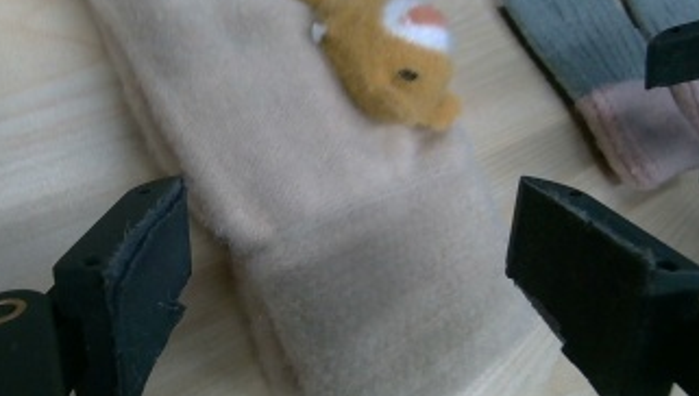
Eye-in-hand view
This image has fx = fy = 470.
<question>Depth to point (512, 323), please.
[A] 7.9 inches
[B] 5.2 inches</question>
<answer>[B]</answer>
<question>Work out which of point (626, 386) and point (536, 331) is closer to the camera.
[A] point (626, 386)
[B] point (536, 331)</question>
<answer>[A]</answer>
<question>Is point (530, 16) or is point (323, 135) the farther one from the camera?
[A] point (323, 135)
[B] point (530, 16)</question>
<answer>[B]</answer>
